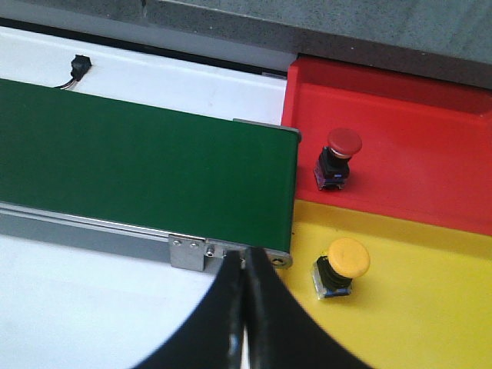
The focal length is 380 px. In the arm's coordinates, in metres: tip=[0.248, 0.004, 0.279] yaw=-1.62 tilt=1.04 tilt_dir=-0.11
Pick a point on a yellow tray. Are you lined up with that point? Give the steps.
Yellow tray: pixel (417, 311)
Where the gripper would land if it went straight down: below the image
Gap right in the image ~ 0.194 m
Gap up in the image ~ 0.085 m
Image right, in the arm's axes = (cos(yaw), sin(yaw)) = (cos(-1.62), sin(-1.62)) = (-0.049, -0.999)
Image up, in the arm's axes = (-sin(yaw), cos(yaw)) = (0.999, -0.049)
Move = gap right * image right + gap up * image up = 0.194 * (-0.049, -0.999) + 0.085 * (0.999, -0.049) = (0.075, -0.198) m
Target = tip + move = (0.248, 0.004) + (0.075, -0.198) = (0.323, -0.194) m
Distance to move = sqrt(0.075**2 + (-0.198)**2) = 0.212 m
Lined up (within 0.02 m)? 0.212 >= 0.02, so no
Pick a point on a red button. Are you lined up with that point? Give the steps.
Red button: pixel (344, 140)
Where the gripper would land if it went straight down: below the image
Gap right in the image ~ 0.121 m
Gap up in the image ~ 0.238 m
Image right, in the arm's axes = (cos(yaw), sin(yaw)) = (cos(-1.62), sin(-1.62)) = (-0.049, -0.999)
Image up, in the arm's axes = (-sin(yaw), cos(yaw)) = (0.999, -0.049)
Move = gap right * image right + gap up * image up = 0.121 * (-0.049, -0.999) + 0.238 * (0.999, -0.049) = (0.232, -0.133) m
Target = tip + move = (0.248, 0.004) + (0.232, -0.133) = (0.480, -0.129) m
Distance to move = sqrt(0.232**2 + (-0.133)**2) = 0.267 m
Lined up (within 0.02 m)? 0.267 >= 0.02, so no
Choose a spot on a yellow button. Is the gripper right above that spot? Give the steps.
Yellow button: pixel (349, 259)
Where the gripper would land if it went straight down: below the image
Gap right in the image ~ 0.105 m
Gap up in the image ~ 0.102 m
Image right, in the arm's axes = (cos(yaw), sin(yaw)) = (cos(-1.62), sin(-1.62)) = (-0.049, -0.999)
Image up, in the arm's axes = (-sin(yaw), cos(yaw)) = (0.999, -0.049)
Move = gap right * image right + gap up * image up = 0.105 * (-0.049, -0.999) + 0.102 * (0.999, -0.049) = (0.097, -0.110) m
Target = tip + move = (0.248, 0.004) + (0.097, -0.110) = (0.345, -0.106) m
Distance to move = sqrt(0.097**2 + (-0.110)**2) = 0.147 m
Lined up (within 0.02 m)? 0.147 >= 0.02, so no
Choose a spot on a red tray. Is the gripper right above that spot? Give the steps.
Red tray: pixel (420, 168)
Where the gripper would land if it went straight down: below the image
Gap right in the image ~ 0.252 m
Gap up in the image ~ 0.270 m
Image right, in the arm's axes = (cos(yaw), sin(yaw)) = (cos(-1.62), sin(-1.62)) = (-0.049, -0.999)
Image up, in the arm's axes = (-sin(yaw), cos(yaw)) = (0.999, -0.049)
Move = gap right * image right + gap up * image up = 0.252 * (-0.049, -0.999) + 0.270 * (0.999, -0.049) = (0.257, -0.265) m
Target = tip + move = (0.248, 0.004) + (0.257, -0.265) = (0.505, -0.261) m
Distance to move = sqrt(0.257**2 + (-0.265)**2) = 0.369 m
Lined up (within 0.02 m)? 0.369 >= 0.02, so no
